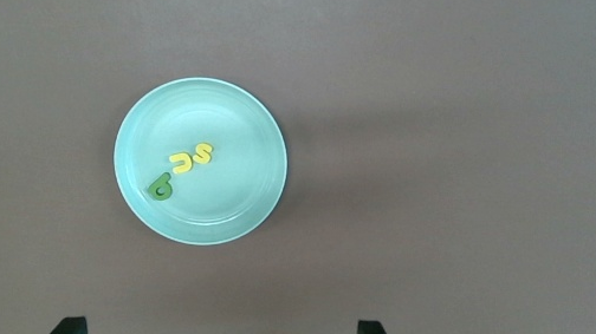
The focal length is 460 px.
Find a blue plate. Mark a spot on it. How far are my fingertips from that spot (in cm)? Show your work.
Where the fingertips would meet: at (227, 332), depth ≈ 16.4 cm
Blue plate: at (200, 149), depth ≈ 54.2 cm
Ahead = object depth − fingertip depth = 54.2 − 16.4 = 37.8 cm
Right of the fingertips ≈ -5.6 cm
Down from the fingertips ≈ -7.9 cm
Straight-line distance = √(ahead² + right² + down²) = √(37.8² + (-5.6)² + (-7.9)²) = 39.0 cm
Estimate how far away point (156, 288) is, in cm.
59.2
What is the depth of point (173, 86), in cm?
51.7
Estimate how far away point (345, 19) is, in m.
0.51
